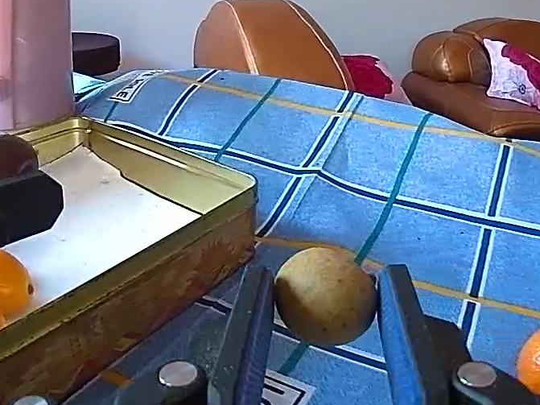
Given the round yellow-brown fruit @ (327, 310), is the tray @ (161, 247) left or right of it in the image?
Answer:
left
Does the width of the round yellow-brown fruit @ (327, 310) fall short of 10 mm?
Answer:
no
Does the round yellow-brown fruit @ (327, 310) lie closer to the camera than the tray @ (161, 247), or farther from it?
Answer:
closer
